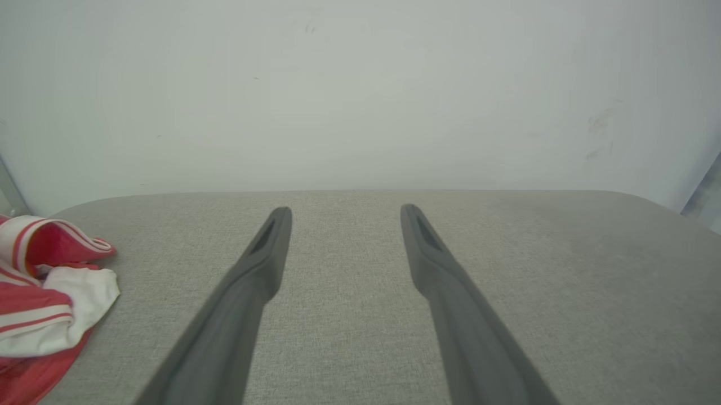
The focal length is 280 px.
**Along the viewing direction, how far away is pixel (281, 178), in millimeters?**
About 634 millimeters

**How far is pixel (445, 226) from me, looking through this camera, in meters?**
About 0.37 meters

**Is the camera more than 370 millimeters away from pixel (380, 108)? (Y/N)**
Y

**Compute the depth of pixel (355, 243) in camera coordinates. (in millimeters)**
About 329 millimeters

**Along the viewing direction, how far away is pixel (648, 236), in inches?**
About 15 inches

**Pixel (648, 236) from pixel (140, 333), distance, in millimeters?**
About 638 millimeters

